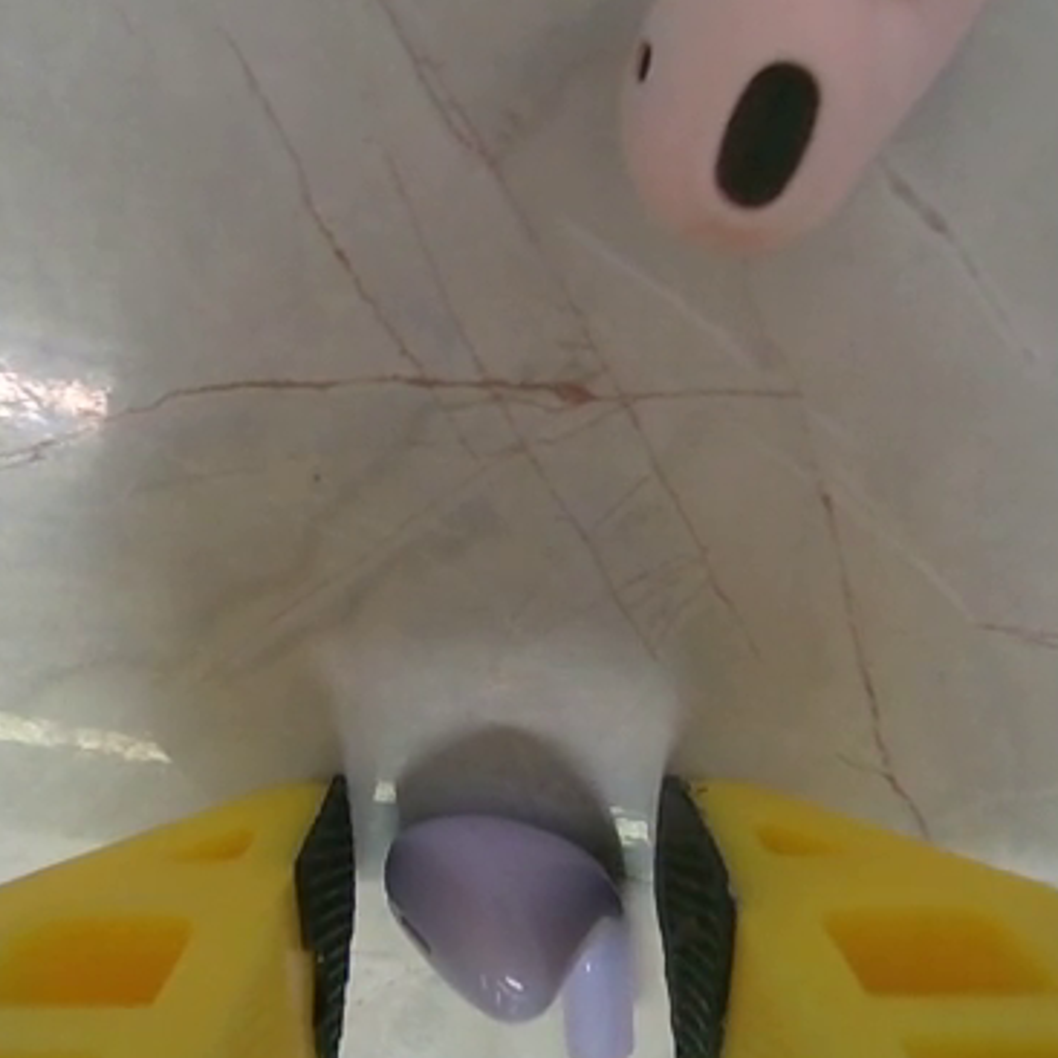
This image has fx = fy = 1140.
Which way would a fan aimed from the purple stemmed earbud located at (510, 906) at the pink earbud located at (779, 62) push the air, left or right as seen by the camera?
A: left
B: right
-> B: right
Were the purple stemmed earbud located at (510, 906) and the pink earbud located at (779, 62) swapped, would the camera then see the pink earbud located at (779, 62) to the left or right of the purple stemmed earbud located at (510, 906)?
A: left
B: right
-> A: left
